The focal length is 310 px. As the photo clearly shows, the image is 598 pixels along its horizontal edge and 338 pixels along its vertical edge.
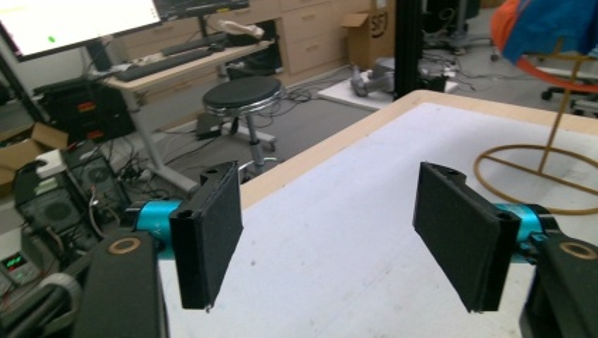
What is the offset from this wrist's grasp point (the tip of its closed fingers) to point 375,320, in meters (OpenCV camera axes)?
(0.061, 0.131, 0.165)

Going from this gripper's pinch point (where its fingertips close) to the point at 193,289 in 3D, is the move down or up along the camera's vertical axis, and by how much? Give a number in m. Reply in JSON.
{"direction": "down", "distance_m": 0.022}

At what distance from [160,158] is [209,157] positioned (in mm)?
316

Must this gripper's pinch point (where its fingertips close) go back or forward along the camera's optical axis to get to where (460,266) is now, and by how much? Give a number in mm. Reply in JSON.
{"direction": "back", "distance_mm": 32}

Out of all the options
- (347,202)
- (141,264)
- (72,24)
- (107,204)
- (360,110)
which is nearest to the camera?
(141,264)

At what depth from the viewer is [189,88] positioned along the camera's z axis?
1.81 m

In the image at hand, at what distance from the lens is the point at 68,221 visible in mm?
1229

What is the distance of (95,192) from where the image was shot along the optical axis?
55.44 inches

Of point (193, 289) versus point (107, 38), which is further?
point (107, 38)

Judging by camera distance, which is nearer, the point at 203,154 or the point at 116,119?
the point at 203,154

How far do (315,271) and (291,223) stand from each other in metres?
0.09

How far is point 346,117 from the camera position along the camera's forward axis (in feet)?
7.01

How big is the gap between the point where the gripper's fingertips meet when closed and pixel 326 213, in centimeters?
30.2

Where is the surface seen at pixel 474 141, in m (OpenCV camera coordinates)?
(0.291, -0.045, 0.506)

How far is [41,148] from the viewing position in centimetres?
191.3

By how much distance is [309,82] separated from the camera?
2.92 meters

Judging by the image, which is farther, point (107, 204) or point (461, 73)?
point (461, 73)

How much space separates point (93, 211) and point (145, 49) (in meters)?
1.28

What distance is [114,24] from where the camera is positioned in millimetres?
1330

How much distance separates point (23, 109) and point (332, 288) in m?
2.85

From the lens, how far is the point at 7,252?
1211 millimetres

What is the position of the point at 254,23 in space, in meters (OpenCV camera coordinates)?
(-0.372, -1.214, 2.538)

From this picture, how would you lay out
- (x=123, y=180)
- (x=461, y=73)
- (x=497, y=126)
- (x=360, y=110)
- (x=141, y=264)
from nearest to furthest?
(x=141, y=264) < (x=497, y=126) < (x=123, y=180) < (x=360, y=110) < (x=461, y=73)

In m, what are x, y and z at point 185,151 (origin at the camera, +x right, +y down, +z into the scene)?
(-0.774, -0.119, 2.079)

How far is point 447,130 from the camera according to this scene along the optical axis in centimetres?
55.0

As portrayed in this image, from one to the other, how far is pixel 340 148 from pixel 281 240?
241 millimetres

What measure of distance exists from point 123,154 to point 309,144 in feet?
4.34
